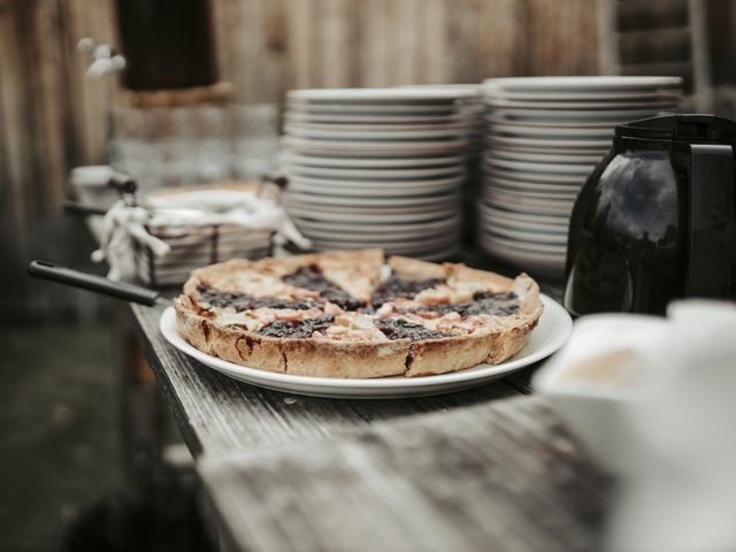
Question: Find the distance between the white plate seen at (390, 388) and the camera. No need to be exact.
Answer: 84 centimeters

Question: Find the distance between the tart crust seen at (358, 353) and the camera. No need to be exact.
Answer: 85 centimeters

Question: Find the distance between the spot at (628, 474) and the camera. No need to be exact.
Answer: 60 centimeters

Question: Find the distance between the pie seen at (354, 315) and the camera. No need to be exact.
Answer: 97 centimeters

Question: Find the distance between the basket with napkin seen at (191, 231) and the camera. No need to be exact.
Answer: 114 centimeters

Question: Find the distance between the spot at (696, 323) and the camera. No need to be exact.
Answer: 57 centimeters

